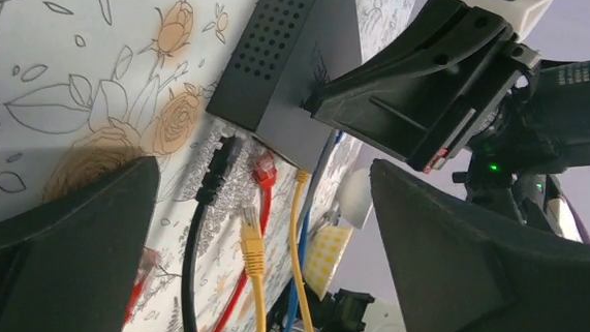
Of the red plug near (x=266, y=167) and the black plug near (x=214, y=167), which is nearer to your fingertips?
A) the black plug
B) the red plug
A) the black plug

